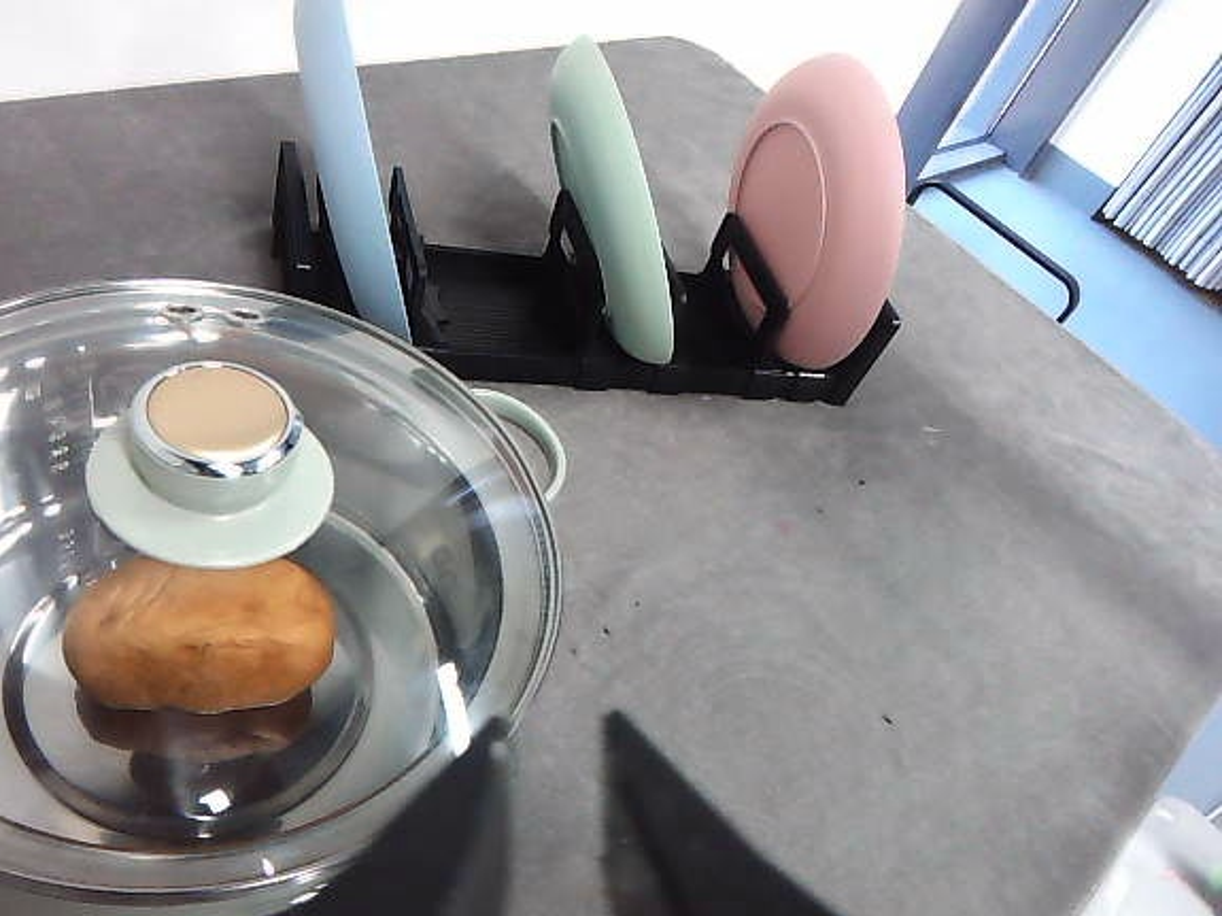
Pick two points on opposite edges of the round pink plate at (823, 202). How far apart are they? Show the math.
Real size ≈ 19.4 cm
Edges: (818, 58), (818, 368)
Apparent size = 368 - 58 = 310 px
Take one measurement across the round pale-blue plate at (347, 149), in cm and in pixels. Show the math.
Real size ≈ 3.0 cm
Edges: (317, 177), (378, 166)
Apparent size = sqrt((378 - 317)^2 + (177 - 166)^2) = 62 px
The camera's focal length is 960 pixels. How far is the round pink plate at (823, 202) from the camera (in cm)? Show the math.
Depth = focal length * real size / apparent size = 960 * 19.4 / 310 = 60.1 cm
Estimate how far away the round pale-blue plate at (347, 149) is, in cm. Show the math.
Depth = focal length * real size / apparent size = 960 * 3.0 / 62 = 46.5 cm
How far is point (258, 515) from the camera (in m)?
0.290
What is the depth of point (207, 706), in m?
0.360
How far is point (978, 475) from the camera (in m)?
0.722
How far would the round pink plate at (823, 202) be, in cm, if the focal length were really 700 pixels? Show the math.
Depth = focal length * real size / apparent size = 700 * 19.4 / 310 = 43.8 cm
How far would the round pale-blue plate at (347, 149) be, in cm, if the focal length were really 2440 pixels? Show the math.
Depth = focal length * real size / apparent size = 2440 * 3.0 / 62 = 118.1 cm
